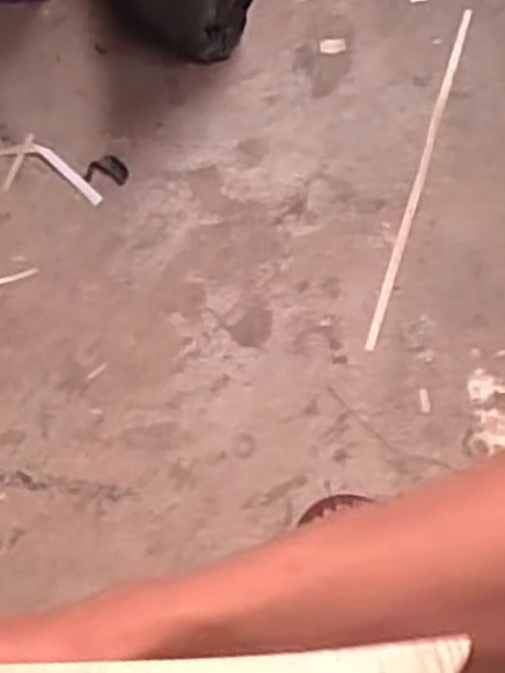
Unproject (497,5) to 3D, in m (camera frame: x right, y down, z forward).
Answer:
(0.382, -0.524, 1.501)

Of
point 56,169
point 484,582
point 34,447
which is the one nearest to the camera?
point 484,582

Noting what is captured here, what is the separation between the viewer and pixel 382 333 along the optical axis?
1317 mm

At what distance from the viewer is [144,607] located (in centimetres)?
30.4

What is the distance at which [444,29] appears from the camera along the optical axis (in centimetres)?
148.0

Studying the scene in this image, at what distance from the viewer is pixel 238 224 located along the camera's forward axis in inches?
52.18

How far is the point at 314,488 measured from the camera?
123.3cm

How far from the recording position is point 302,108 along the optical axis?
1.416 metres

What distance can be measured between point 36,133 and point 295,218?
15.91 inches

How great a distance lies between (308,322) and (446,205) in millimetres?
283

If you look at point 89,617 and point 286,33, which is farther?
point 286,33

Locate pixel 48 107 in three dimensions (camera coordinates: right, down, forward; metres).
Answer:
(-0.307, -0.346, 1.341)

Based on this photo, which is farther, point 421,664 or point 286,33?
point 286,33

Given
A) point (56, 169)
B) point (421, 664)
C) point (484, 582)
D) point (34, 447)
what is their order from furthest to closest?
point (56, 169), point (34, 447), point (484, 582), point (421, 664)

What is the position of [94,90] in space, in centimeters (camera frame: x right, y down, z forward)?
(-23.9, -37.2, 135.8)

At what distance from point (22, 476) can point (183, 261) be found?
379mm

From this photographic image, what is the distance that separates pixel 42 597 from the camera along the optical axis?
113.1 cm

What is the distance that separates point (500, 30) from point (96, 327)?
79.6cm

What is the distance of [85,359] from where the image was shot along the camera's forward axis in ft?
4.083

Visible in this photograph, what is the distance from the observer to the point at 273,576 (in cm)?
31.0

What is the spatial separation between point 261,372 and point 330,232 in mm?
242

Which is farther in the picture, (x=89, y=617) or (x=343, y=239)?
(x=343, y=239)

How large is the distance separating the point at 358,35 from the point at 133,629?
131.8cm
